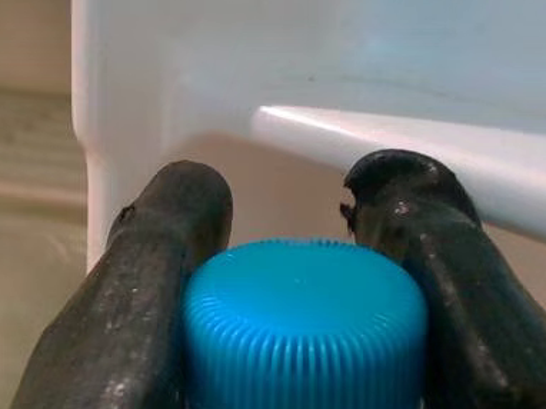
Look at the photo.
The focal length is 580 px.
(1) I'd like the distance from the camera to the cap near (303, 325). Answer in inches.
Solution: 2.5 in.
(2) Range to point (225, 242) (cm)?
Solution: 9.2 cm.
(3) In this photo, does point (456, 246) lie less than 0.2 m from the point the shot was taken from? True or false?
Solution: True.
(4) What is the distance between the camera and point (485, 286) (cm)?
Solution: 6.9 cm.
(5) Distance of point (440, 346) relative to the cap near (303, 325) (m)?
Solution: 0.016 m.
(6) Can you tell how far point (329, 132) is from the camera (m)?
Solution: 0.102 m.
